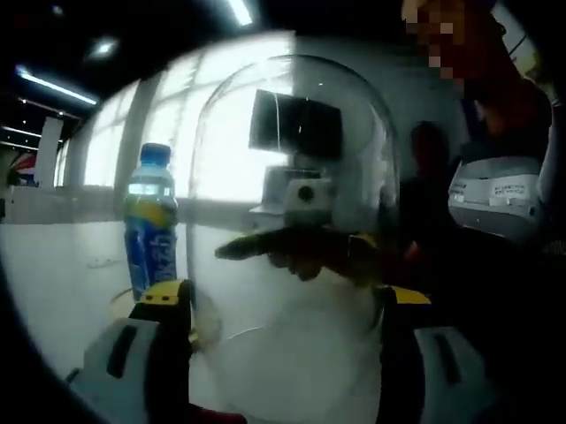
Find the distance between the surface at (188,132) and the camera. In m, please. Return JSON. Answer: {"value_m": 1.56}
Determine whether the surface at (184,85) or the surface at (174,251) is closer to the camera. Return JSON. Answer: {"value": "surface at (174,251)"}
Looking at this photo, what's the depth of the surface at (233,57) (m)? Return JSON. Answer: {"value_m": 1.52}
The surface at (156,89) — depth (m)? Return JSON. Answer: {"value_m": 1.69}
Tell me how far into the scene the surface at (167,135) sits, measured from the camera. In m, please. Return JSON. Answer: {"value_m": 1.61}
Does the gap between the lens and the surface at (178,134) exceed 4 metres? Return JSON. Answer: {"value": false}
